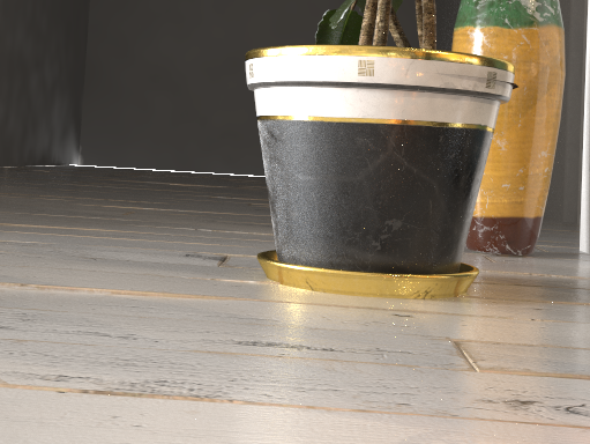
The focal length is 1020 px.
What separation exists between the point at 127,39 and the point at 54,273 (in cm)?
672

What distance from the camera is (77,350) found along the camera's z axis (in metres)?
0.81

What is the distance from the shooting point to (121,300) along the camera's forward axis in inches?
43.8

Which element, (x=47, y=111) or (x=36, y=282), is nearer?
(x=36, y=282)

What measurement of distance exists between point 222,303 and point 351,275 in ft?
0.60

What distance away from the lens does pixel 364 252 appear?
1.25m

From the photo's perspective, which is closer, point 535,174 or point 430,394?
point 430,394

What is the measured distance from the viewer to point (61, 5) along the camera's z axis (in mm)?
6917

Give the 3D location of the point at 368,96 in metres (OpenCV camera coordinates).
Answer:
(0.09, -0.15, 1.20)

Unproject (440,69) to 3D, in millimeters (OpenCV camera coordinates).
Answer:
(172, -178, 1197)

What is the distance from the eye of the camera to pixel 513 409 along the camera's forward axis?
0.71 metres

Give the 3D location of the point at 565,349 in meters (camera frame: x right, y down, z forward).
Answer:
(0.25, 0.12, 0.98)

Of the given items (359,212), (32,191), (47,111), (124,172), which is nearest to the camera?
(359,212)

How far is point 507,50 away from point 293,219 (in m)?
0.74

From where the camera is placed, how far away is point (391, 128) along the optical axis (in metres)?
1.21

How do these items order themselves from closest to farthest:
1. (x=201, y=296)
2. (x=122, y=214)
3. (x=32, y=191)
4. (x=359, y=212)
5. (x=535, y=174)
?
1. (x=201, y=296)
2. (x=359, y=212)
3. (x=535, y=174)
4. (x=122, y=214)
5. (x=32, y=191)

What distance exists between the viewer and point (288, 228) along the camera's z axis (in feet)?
4.27

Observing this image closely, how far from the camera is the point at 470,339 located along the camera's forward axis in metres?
1.00

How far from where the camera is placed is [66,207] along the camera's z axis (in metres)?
2.59

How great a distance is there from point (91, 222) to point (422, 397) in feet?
4.87

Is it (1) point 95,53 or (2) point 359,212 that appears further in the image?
(1) point 95,53

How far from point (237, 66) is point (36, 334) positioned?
700 centimetres

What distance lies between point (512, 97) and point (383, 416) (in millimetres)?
1277
